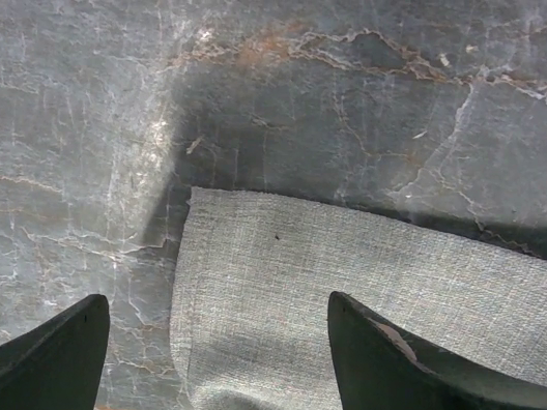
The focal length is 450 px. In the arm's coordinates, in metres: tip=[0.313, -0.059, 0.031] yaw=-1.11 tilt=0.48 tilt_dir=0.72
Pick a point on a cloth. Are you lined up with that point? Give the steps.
Cloth: pixel (526, 315)
Where the gripper would land: (223, 275)
Gap right in the picture ≈ 0.105 m
Gap up in the picture ≈ -0.005 m
Picture right, in the arm's axes = (cos(yaw), sin(yaw)) = (cos(-1.11), sin(-1.11)) = (0.445, -0.896)
Picture up, in the arm's axes = (-sin(yaw), cos(yaw)) = (0.896, 0.445)
Move = gap right * picture right + gap up * picture up = 0.105 * (0.445, -0.896) + (-0.005) * (0.896, 0.445) = (0.042, -0.096) m
Target = tip + move = (0.313, -0.059) + (0.042, -0.096) = (0.355, -0.155) m
Distance to move = sqrt(0.042^2 + (-0.096)^2) = 0.105 m
Lined up (within 0.02 m)? 0.105 >= 0.02, so no
